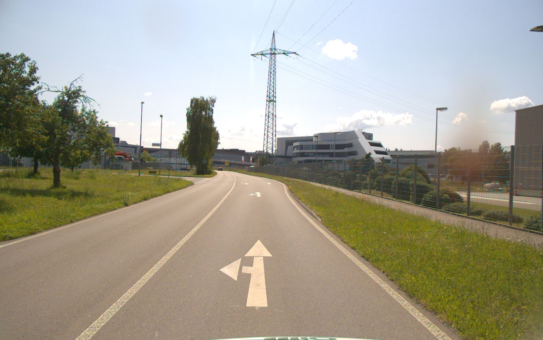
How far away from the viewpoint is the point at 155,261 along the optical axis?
7.66m

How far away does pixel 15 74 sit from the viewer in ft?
54.6

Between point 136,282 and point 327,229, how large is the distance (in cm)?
651

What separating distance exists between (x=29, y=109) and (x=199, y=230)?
8517 mm

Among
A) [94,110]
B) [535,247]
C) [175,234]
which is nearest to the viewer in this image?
[535,247]

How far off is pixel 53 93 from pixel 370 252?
20.9 meters

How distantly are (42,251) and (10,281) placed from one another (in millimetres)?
2427

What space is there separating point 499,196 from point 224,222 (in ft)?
26.4

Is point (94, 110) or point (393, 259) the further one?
point (94, 110)

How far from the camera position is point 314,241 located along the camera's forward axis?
9908 mm

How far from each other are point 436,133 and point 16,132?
3325cm

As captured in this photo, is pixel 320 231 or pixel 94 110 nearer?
pixel 320 231

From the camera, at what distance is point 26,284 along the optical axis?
6.13 metres

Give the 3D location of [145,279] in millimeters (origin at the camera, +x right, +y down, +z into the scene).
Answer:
(-1821, 1495, 6382)

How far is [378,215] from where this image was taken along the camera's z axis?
46.1 ft

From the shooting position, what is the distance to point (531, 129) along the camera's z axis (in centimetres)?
5511

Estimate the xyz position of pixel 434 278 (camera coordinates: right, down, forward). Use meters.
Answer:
(2.08, 1.39, 5.99)

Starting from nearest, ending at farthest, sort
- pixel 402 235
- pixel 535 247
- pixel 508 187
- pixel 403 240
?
pixel 535 247, pixel 403 240, pixel 402 235, pixel 508 187

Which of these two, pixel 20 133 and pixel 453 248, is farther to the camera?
pixel 20 133

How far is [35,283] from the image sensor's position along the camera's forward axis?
614 centimetres

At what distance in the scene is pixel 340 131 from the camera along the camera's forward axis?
2717 inches

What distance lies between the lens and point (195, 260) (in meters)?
7.71

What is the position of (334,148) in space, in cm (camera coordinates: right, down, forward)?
(885, -268, 6854)
